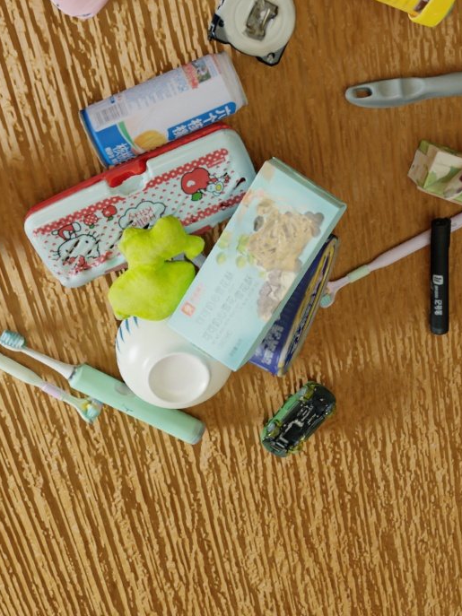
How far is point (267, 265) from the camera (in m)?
0.683
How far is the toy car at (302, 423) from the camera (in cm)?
86.0
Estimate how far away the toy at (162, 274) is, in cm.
71.9
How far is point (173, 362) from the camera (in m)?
0.752
